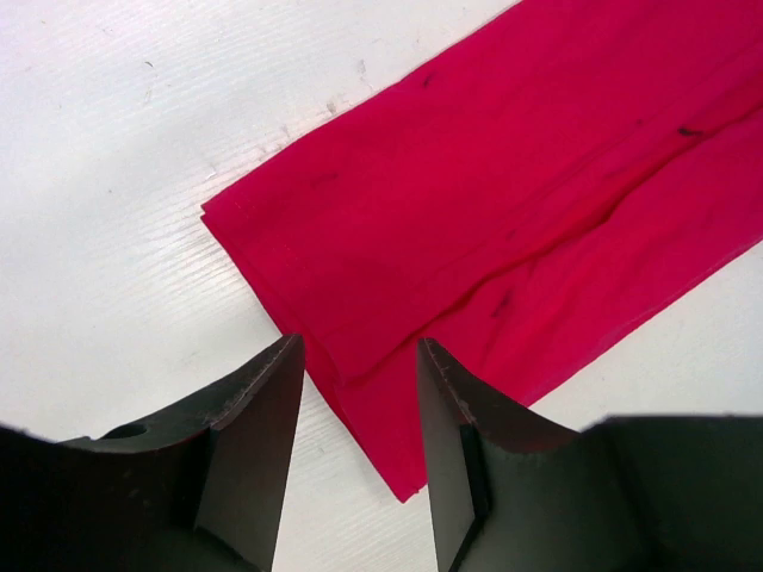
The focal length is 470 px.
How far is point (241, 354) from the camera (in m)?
0.277
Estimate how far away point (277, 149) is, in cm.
26.6
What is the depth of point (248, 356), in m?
0.277
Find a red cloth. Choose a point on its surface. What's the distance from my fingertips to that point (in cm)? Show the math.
Where the fingertips would meet: at (359, 346), depth ≈ 14.9 cm
Red cloth: at (526, 197), depth ≈ 28.1 cm
Ahead = object depth - fingertip depth = 28.1 - 14.9 = 13.2 cm
Right of the fingertips ≈ 9.6 cm
Down from the fingertips ≈ -7.5 cm
Straight-line distance = √(ahead² + right² + down²) = √(13.2² + 9.6² + (-7.5)²) = 18.0 cm
